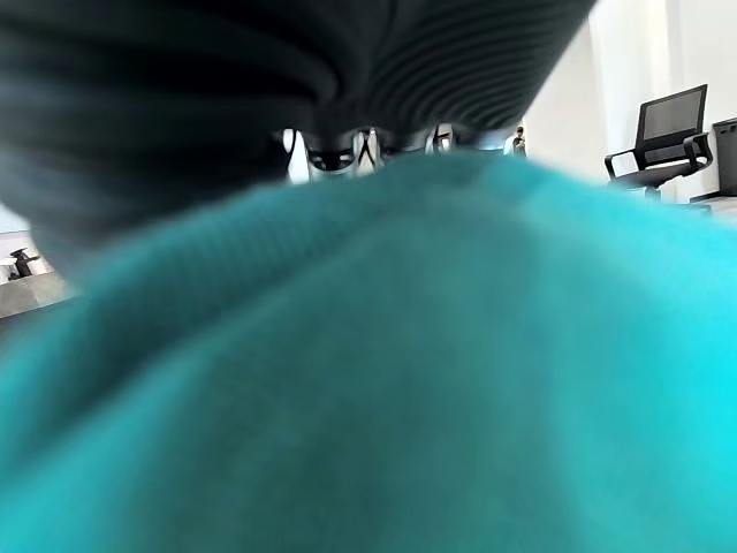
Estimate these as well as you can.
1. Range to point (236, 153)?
6.5 cm.
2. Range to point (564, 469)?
4.9 cm.
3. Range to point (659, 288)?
6.4 cm.
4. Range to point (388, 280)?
6.2 cm.
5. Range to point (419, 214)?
7.1 cm.
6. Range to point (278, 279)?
6.2 cm.
